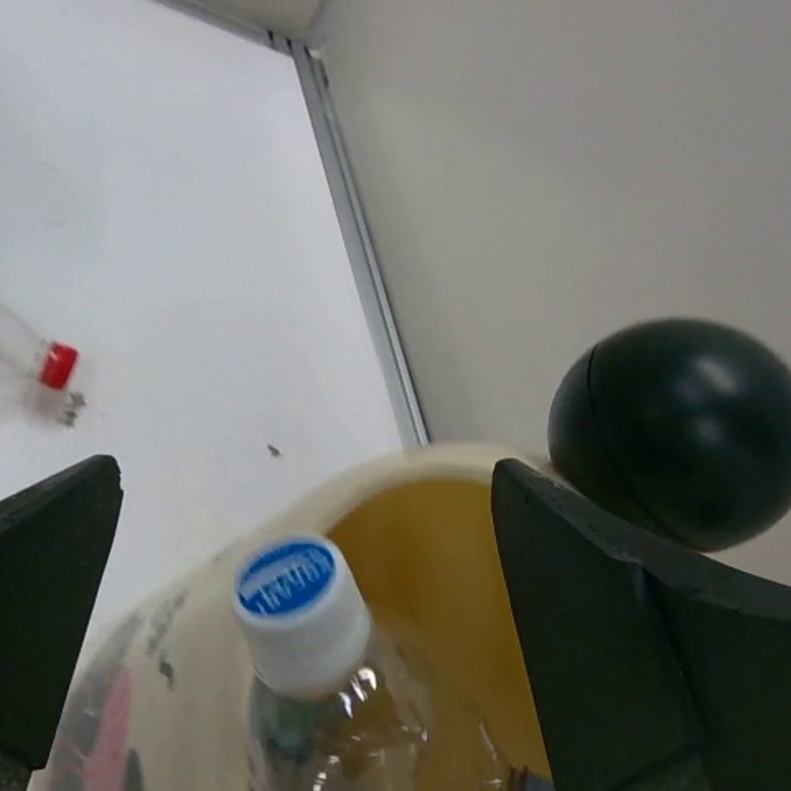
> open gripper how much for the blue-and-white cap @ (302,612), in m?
0.030 m
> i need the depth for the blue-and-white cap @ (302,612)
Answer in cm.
14.9 cm
